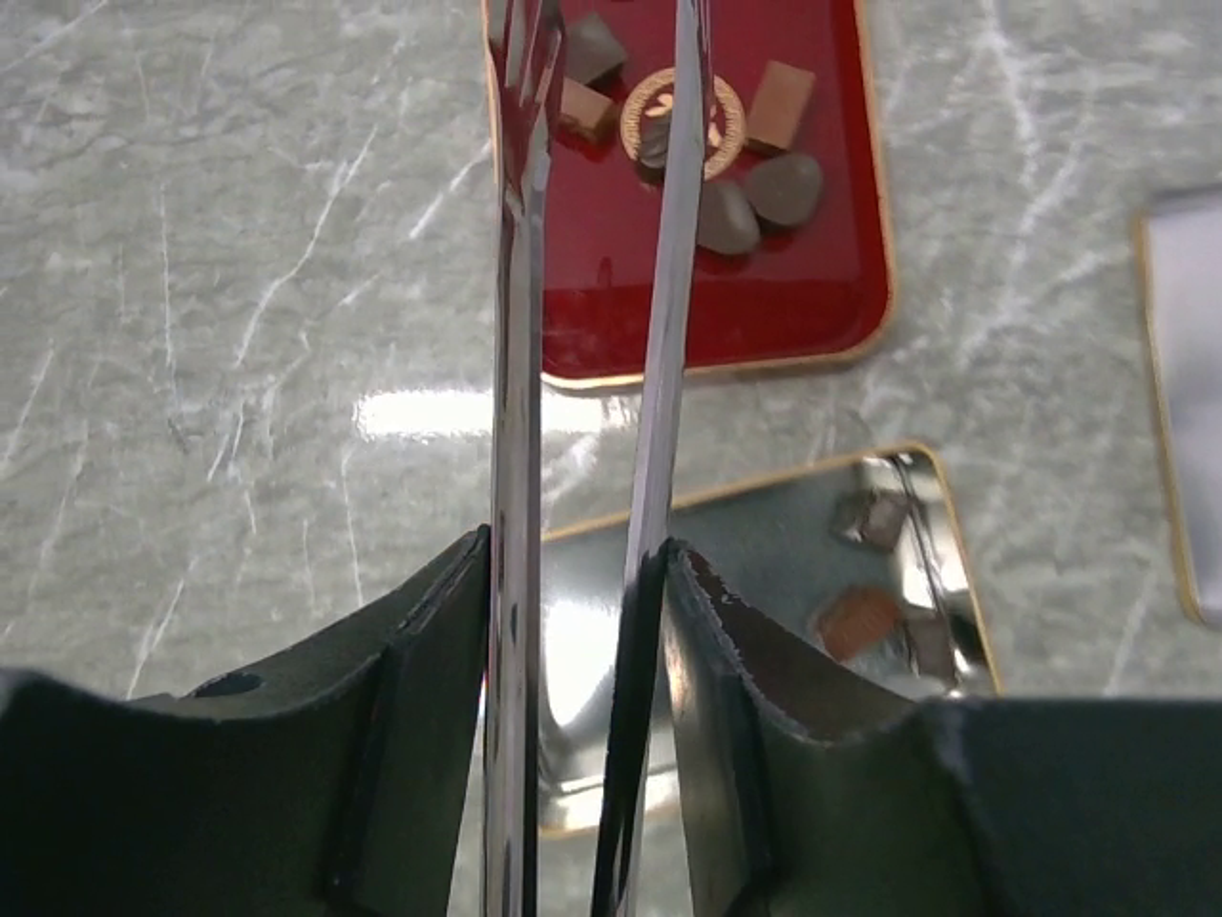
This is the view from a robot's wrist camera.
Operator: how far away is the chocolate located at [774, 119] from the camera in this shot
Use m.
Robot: Close to 0.326 m.
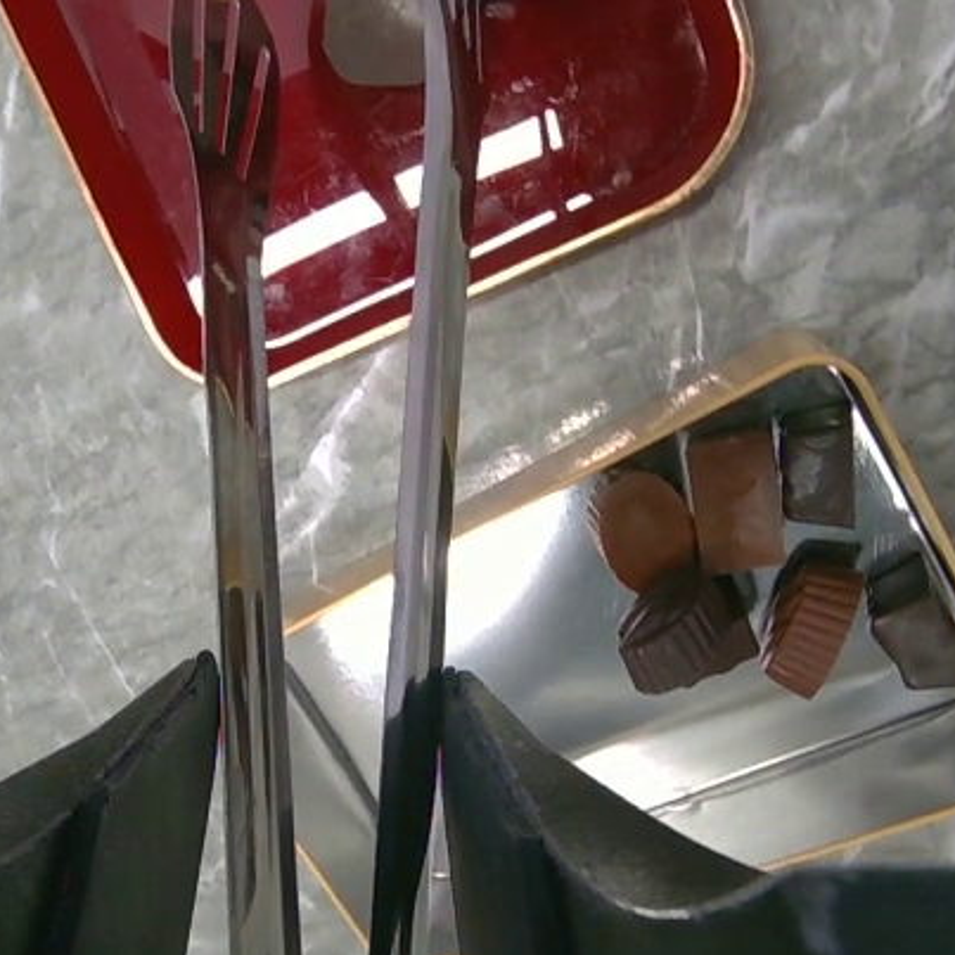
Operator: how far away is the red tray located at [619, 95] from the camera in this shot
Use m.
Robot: Close to 0.226 m.
